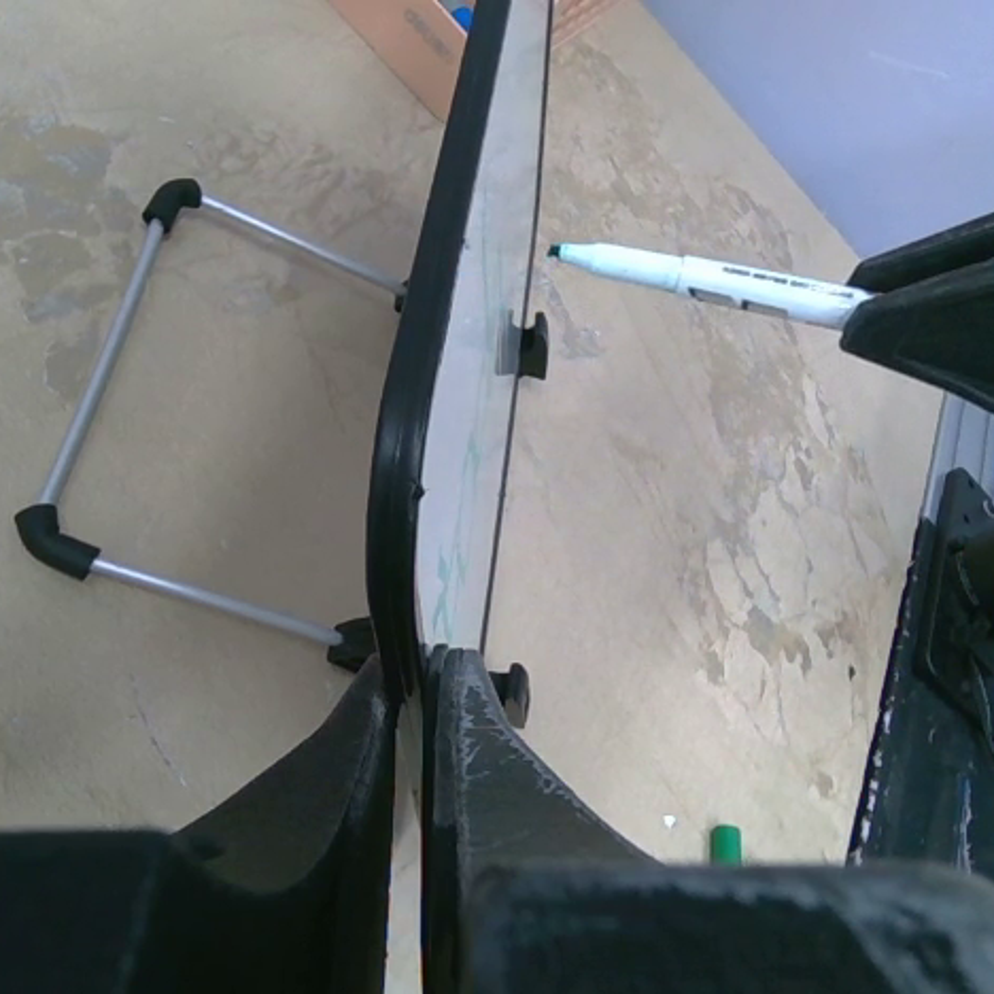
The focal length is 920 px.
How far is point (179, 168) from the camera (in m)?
0.348
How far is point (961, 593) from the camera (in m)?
0.552
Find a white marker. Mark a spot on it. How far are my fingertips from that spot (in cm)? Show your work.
Where the fingertips would meet: at (430, 673), depth ≈ 14.8 cm
White marker: at (748, 287), depth ≈ 21.3 cm
Ahead = object depth - fingertip depth = 21.3 - 14.8 = 6.5 cm
Right of the fingertips ≈ 7.1 cm
Down from the fingertips ≈ -7.9 cm
Total distance = √(ahead² + right² + down²) = √(6.5² + 7.1² + (-7.9)²) = 12.5 cm
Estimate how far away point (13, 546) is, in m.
0.258
